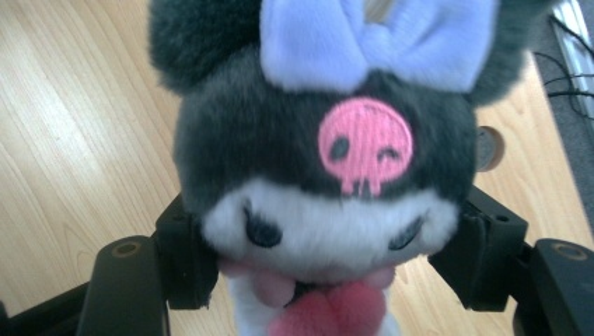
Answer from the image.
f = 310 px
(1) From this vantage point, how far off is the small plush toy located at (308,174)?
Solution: From the lens, the small plush toy located at (308,174) is about 2.3 in away.
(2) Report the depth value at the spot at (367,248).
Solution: Looking through the camera, the spot at (367,248) is about 2.6 in away.
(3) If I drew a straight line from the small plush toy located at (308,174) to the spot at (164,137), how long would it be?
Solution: The distance separating the small plush toy located at (308,174) and the spot at (164,137) is roughly 10.4 in.
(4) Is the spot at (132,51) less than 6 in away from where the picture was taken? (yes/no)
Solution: No
